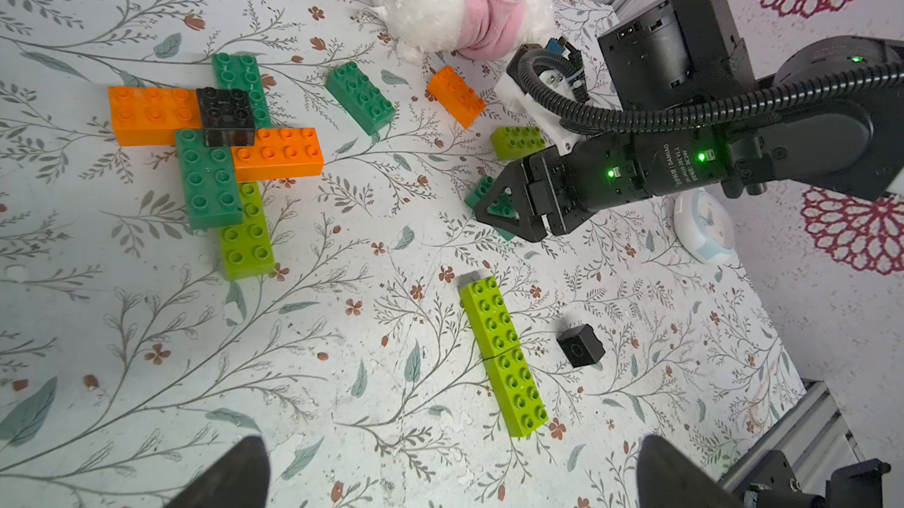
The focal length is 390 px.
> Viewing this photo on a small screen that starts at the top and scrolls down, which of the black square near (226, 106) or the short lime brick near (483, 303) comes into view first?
The black square.
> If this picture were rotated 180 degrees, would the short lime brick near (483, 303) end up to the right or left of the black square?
Left.
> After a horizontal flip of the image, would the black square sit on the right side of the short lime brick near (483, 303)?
Yes.
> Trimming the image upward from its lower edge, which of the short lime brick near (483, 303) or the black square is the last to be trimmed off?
The black square.
